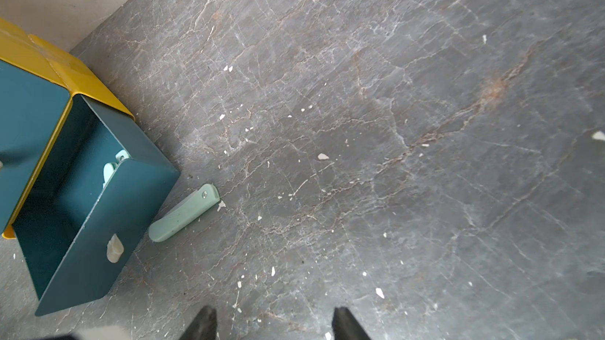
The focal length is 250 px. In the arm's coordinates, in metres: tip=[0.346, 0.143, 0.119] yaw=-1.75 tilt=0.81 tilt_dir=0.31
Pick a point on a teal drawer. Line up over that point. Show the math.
Teal drawer: at (5, 108)
Where the gripper would land: (340, 278)
Offset right in the picture ≈ -0.274 m
Offset up in the picture ≈ 0.136 m
Picture right, in the arm's axes = (cos(yaw), sin(yaw)) = (cos(-1.75), sin(-1.75)) = (-0.178, -0.984)
Picture up, in the arm's axes = (-sin(yaw), cos(yaw)) = (0.984, -0.178)
Move = offset right × picture right + offset up × picture up = -0.274 × (-0.178, -0.984) + 0.136 × (0.984, -0.178) = (0.183, 0.245) m
New position = tip + move = (0.346, 0.143) + (0.183, 0.245) = (0.529, 0.388) m
Length of the move = √(0.183² + 0.245²) = 0.306 m
Lined up before the move (within 0.02 m)? 0.306 ≥ 0.02, so no
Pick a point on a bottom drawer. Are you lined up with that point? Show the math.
Bottom drawer: at (76, 210)
Where the gripper would land: (340, 278)
Offset right in the picture ≈ -0.364 m
Offset up in the picture ≈ 0.062 m
Picture right, in the arm's axes = (cos(yaw), sin(yaw)) = (cos(-1.75), sin(-1.75)) = (-0.178, -0.984)
Picture up, in the arm's axes = (-sin(yaw), cos(yaw)) = (0.984, -0.178)
Move = offset right × picture right + offset up × picture up = -0.364 × (-0.178, -0.984) + 0.062 × (0.984, -0.178) = (0.126, 0.347) m
New position = tip + move = (0.346, 0.143) + (0.126, 0.347) = (0.472, 0.490) m
Length of the move = √(0.126² + 0.347²) = 0.369 m
Lined up (within 0.02 m)? 0.369 ≥ 0.02, so no
